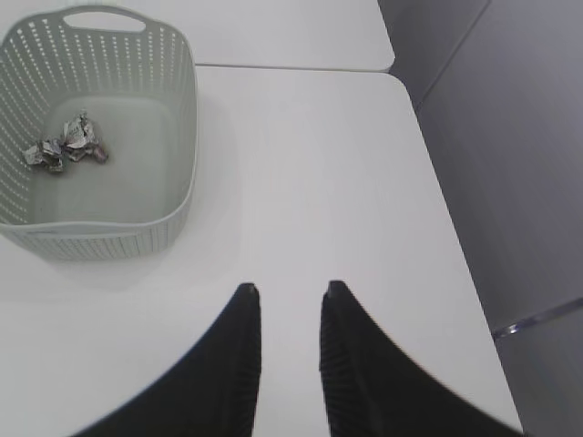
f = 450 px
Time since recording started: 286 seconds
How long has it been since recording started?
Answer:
It has been 286 seconds since recording started.
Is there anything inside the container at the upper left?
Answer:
Yes, small crumpled items
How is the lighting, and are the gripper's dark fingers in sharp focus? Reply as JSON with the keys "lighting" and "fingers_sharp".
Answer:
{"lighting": "bright", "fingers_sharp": false}
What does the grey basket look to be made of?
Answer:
Plastic
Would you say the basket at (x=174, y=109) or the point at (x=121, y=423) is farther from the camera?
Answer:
The basket at (x=174, y=109)
